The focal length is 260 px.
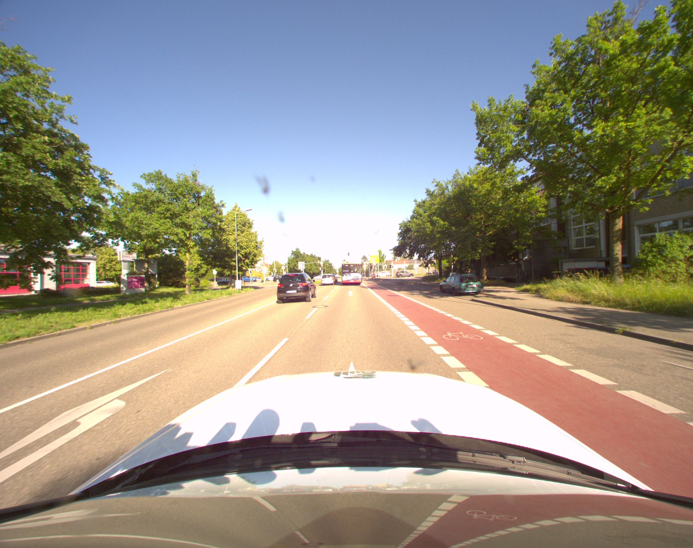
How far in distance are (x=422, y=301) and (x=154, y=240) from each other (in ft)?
60.9

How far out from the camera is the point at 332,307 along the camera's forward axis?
1168cm

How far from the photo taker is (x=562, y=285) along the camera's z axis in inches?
512

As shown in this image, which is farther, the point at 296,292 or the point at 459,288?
the point at 459,288

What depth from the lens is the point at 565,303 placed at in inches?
433

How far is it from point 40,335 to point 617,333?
15952 mm

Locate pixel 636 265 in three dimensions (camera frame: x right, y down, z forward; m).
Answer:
(14.18, -0.35, 12.89)

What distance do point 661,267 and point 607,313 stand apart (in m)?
6.93

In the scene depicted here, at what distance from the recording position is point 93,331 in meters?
8.67

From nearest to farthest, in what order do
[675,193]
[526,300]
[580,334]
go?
[580,334] → [526,300] → [675,193]

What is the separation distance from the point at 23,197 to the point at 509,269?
40.1 m

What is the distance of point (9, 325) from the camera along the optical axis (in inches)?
321

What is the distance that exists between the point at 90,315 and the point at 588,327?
1740cm

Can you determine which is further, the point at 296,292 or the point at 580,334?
the point at 296,292

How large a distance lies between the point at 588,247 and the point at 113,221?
32.2 meters

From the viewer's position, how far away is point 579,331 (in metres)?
6.74

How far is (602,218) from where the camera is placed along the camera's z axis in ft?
39.7

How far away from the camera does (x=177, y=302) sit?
51.8ft

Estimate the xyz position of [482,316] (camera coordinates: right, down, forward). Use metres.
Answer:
(4.60, 1.51, 9.11)

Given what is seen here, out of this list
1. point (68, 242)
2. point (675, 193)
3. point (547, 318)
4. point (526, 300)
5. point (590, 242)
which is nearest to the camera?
point (547, 318)

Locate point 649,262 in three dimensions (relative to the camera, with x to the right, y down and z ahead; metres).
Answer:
(13.85, -0.46, 12.04)

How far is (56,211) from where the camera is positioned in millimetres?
10063

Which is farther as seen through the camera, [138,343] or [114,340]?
[114,340]
